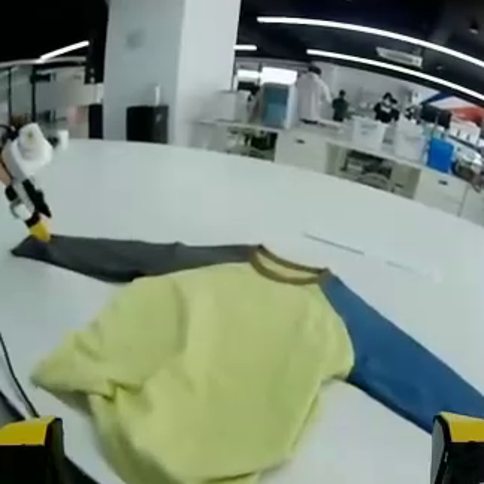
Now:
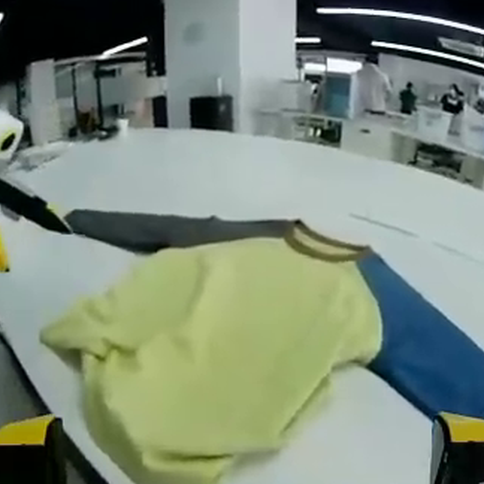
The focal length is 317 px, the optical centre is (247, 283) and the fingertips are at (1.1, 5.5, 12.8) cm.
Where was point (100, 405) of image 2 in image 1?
[126, 445]
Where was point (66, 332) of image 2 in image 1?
[63, 373]
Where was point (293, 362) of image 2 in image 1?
[283, 384]
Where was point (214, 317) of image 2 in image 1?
[206, 347]
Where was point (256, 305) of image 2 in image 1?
[239, 332]
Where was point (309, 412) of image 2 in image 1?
[308, 427]
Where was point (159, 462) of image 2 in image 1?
out of view
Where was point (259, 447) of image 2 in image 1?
[275, 463]
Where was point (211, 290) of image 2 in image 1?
[196, 320]
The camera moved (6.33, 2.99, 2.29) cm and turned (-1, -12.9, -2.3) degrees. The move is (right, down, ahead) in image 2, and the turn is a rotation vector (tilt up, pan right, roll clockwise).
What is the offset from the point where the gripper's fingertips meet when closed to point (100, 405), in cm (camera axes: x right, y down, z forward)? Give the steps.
Same point in image 1: (126, 445)
Lens distortion: large, but it mostly cancels out here
Corrected for the turn = (126, 445) rotated by (1, 12.9, 2.3) degrees = (197, 426)
Shift in x = 197 − 100 = 97 px
Pixels from centre = 197 − 247 = -50 px
Depth = (focal length × move right − pixels from centre × move ahead) / shift = (317 × 6.33 − (-50) × 2.29) / 97 = (2006.61 − (-114.5)) / 97 = 2121.11 / 97 = 21.9 cm
Right of the camera ≈ -11.6 cm
Down from the camera ≈ 9.7 cm
From the fingertips = (right, down, depth) − fingertips = (-11.6, 9.7, 21.9) − (1.1, 5.5, 12.8) = (-12.7, 4.2, 9.1) cm
Would closing now pinch that exact spot? no
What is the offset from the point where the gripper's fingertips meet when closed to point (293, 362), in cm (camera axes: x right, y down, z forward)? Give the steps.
Same point in image 1: (283, 384)
Lens distortion: small
Corrected for the turn = (283, 384) rotated by (1, 12.9, 2.3) degrees = (354, 386)
Shift in x = 354 − 293 = 61 px
Pixels from centre = 354 − 247 = 107 px
Depth = (focal length × move right − pixels from centre × move ahead) / shift = (317 × 6.33 − 107 × 2.29) / 61 = (2006.61 − 245.03) / 61 = 1761.58 / 61 = 28.9 cm
Right of the camera ≈ 4.3 cm
Down from the camera ≈ 7.4 cm
From the fingertips = (right, down, depth) − fingertips = (4.3, 7.4, 28.9) − (1.1, 5.5, 12.8) = (3.2, 1.9, 16.1) cm
Would closing now pinch that exact spot? no
